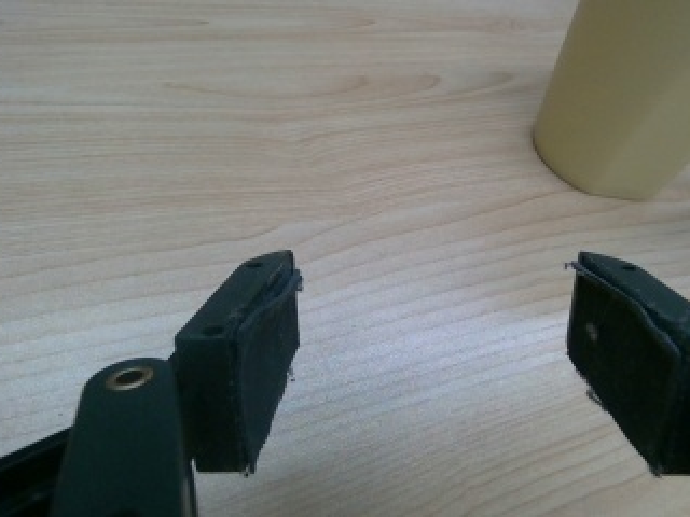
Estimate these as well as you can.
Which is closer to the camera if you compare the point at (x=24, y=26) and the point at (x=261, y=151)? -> Of the point at (x=261, y=151) and the point at (x=24, y=26), the one nearer the lens is the point at (x=261, y=151).
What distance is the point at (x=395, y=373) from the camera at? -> Judging by eye, the point at (x=395, y=373) is 0.151 m from the camera.
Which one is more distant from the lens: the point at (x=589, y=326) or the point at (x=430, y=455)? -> Of the point at (x=589, y=326) and the point at (x=430, y=455), the one sitting further away is the point at (x=430, y=455).
